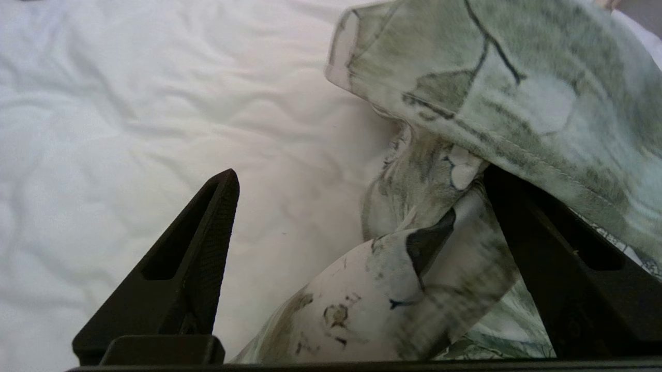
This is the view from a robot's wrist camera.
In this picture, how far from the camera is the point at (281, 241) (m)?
0.270
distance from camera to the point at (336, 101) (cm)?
32.3
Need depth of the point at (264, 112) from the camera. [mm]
324
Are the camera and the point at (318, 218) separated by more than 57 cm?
No.
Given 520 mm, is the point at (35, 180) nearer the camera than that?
Yes.
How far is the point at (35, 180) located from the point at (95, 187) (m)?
0.057
